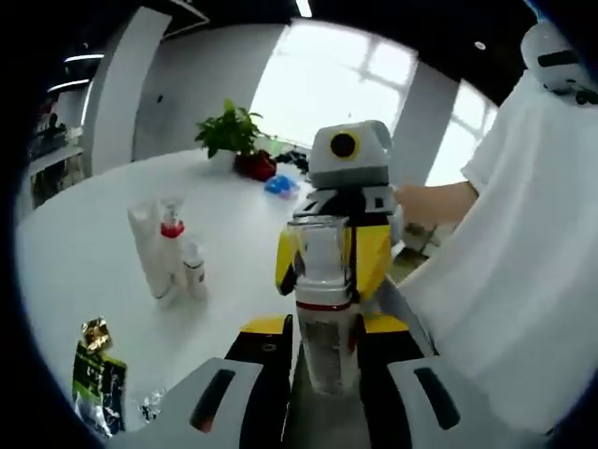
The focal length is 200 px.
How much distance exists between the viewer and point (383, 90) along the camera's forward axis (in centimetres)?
180.7

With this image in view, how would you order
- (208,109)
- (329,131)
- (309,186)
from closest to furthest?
1. (329,131)
2. (309,186)
3. (208,109)

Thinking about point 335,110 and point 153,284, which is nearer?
point 153,284

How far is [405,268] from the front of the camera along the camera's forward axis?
6.684 ft

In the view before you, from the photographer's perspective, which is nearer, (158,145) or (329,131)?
(329,131)

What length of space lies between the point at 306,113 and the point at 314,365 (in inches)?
93.57

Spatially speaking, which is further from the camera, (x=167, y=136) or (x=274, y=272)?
(x=167, y=136)

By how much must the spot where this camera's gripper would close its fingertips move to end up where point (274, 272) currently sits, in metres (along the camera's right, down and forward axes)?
(-0.094, 0.042, 0.300)

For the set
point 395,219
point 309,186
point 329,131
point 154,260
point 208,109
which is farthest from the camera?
point 208,109

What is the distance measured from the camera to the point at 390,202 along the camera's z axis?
5.63 inches

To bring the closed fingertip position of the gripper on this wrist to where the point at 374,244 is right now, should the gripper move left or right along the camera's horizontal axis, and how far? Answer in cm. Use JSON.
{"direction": "right", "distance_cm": 3.2}

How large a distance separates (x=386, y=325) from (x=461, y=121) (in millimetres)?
2846

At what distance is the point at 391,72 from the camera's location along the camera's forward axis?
66.45 inches

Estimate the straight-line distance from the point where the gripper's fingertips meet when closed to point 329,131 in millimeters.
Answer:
149

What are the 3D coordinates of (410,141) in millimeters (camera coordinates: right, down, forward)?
(1081, -1039, 1967)

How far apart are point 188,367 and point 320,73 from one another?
8.414ft

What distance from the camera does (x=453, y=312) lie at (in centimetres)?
16.3

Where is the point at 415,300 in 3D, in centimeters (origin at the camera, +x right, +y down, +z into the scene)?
(12.0, 8.7, 21.4)

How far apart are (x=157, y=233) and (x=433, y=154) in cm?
259.7

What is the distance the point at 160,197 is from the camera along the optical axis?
520 millimetres

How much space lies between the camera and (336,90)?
1.853 meters

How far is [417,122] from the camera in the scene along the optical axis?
1864 millimetres

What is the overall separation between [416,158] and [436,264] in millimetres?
2281

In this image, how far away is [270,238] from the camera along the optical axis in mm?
539

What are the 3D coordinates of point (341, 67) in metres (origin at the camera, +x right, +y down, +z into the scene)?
(0.272, -1.894, 1.716)

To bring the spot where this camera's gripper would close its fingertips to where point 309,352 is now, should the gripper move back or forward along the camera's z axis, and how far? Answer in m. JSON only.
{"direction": "back", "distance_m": 0.029}

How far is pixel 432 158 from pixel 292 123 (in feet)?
5.666
